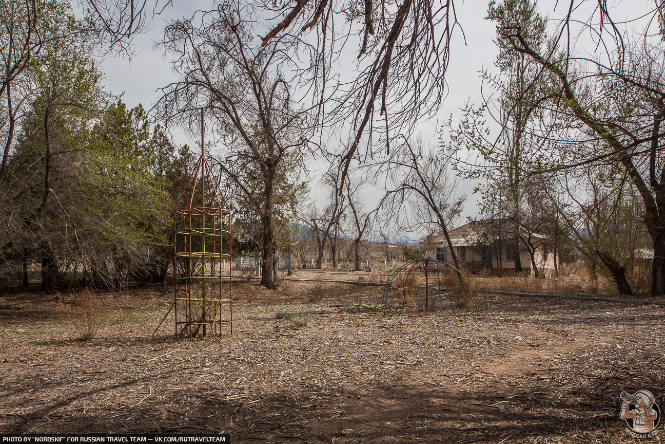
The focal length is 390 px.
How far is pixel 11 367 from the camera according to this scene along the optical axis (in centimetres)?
456

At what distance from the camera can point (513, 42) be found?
4652mm

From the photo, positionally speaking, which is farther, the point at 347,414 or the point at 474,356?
the point at 474,356

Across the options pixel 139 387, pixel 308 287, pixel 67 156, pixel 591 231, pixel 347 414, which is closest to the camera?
pixel 347 414

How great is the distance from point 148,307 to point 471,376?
33.4 feet

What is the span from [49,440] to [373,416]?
7.24ft

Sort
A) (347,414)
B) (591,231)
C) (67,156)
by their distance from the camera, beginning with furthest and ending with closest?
(591,231) > (67,156) > (347,414)

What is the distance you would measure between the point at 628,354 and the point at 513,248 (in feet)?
79.5

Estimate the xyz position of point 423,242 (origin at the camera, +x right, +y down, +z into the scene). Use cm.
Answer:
(518, 115, 2234)

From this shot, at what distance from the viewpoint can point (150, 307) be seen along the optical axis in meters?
11.4

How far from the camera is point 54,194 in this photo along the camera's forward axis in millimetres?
7695

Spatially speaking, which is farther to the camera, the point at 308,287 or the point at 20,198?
the point at 308,287

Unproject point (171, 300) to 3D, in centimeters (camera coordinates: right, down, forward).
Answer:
(-513, 251, 1254)

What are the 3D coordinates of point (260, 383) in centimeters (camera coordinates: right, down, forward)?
(-69, 155, 379)

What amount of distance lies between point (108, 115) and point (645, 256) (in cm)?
1482

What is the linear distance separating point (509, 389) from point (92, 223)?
27.9 feet

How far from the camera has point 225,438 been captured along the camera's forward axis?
8.59ft

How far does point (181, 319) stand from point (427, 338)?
517 centimetres

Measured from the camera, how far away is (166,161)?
15422mm

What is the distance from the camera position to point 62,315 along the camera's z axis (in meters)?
9.45

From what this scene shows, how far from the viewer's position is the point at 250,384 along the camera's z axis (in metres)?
3.74

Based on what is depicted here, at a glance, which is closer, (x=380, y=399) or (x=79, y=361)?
(x=380, y=399)

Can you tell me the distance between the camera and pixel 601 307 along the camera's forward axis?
28.8 ft
